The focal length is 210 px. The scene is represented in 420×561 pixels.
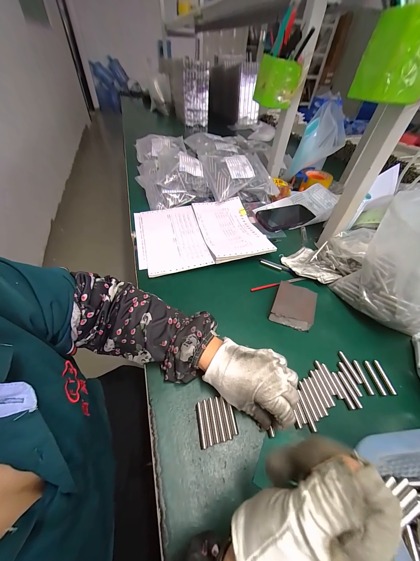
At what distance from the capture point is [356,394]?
295mm

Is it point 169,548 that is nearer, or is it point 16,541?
point 16,541

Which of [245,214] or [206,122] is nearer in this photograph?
[245,214]

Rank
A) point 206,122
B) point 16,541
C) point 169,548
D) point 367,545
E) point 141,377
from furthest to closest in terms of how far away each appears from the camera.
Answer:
point 206,122
point 141,377
point 169,548
point 16,541
point 367,545

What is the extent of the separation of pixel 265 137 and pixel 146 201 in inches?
39.45

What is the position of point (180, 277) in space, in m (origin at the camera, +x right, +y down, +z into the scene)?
(-0.062, -0.006, 0.441)

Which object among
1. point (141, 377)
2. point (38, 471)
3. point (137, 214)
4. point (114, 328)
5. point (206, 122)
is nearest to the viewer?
point (38, 471)

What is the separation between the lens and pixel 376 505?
11.0 centimetres

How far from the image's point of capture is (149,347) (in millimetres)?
286

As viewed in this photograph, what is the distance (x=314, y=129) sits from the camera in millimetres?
601

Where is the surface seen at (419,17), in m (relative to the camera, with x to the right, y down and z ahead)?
(0.232, -0.291, 0.234)

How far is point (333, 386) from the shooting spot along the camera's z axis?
298 mm

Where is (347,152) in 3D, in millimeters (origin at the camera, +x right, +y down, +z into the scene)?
(653, -609, 1002)

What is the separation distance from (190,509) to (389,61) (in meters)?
0.561

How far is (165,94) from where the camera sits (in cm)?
188.0

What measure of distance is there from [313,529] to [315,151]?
0.778m

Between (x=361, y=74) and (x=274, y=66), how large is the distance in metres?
0.238

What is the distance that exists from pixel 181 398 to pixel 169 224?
0.408m

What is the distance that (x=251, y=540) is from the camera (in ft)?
0.424

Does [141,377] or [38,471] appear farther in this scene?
[141,377]

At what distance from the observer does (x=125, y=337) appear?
0.293 meters

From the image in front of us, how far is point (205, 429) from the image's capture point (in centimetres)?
25.8

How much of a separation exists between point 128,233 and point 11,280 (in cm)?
271.9
